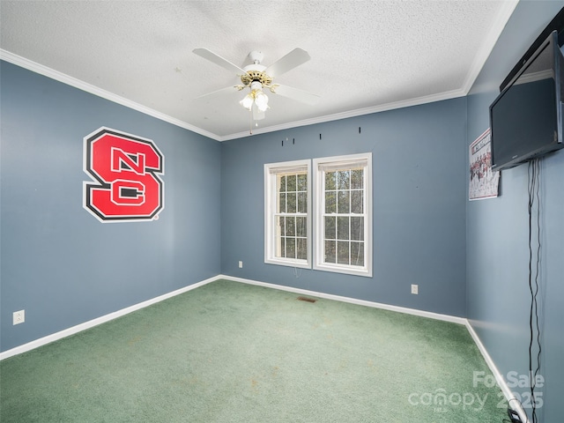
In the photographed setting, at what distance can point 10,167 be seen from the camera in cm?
223

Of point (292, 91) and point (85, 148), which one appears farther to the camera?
point (85, 148)

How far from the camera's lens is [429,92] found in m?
2.93

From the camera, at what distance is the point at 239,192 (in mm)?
4551

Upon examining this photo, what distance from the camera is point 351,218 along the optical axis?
3.70 metres

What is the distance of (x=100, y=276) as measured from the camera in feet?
9.53

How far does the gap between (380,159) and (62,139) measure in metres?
3.78

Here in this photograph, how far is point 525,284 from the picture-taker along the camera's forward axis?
1486 millimetres

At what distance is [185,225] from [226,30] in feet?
9.72

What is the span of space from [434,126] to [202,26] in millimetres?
2814

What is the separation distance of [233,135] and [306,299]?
3.19 metres

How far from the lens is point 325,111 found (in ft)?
11.6

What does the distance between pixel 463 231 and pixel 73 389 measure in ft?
13.2

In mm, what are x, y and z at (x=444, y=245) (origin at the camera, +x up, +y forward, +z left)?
(-419, 2986, -2007)

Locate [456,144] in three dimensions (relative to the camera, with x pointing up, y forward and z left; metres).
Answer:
(0.81, 2.93, -2.11)

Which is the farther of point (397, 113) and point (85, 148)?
point (397, 113)

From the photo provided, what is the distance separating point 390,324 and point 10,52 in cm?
468

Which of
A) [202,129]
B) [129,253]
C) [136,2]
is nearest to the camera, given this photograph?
[136,2]

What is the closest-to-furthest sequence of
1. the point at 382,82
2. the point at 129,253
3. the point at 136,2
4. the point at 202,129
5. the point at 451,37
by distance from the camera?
the point at 136,2 < the point at 451,37 < the point at 382,82 < the point at 129,253 < the point at 202,129

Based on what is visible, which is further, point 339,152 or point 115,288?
point 339,152

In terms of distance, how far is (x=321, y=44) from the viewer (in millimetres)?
2080

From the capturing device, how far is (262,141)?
4312 mm

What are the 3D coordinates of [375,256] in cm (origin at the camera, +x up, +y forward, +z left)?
(-63, 338, -131)
